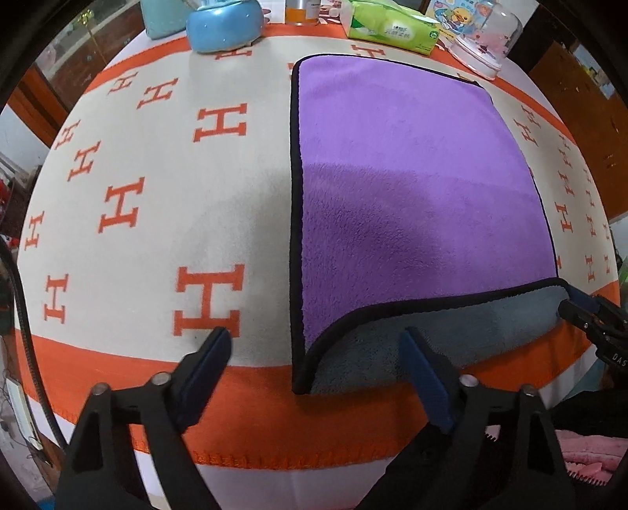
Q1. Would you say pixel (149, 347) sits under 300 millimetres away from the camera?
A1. Yes

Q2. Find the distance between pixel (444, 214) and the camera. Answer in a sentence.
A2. As far as I can tell, pixel (444, 214) is 161 millimetres from the camera.

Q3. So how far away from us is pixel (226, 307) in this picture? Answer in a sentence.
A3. From the lens, pixel (226, 307) is about 139 millimetres away.

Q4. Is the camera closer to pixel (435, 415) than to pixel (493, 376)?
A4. Yes

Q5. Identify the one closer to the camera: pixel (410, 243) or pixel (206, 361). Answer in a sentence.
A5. In the depth comparison of pixel (410, 243) and pixel (206, 361), the closer one is pixel (206, 361).

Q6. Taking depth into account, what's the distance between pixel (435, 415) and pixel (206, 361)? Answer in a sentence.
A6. Between pixel (435, 415) and pixel (206, 361), the distance is 90 millimetres.

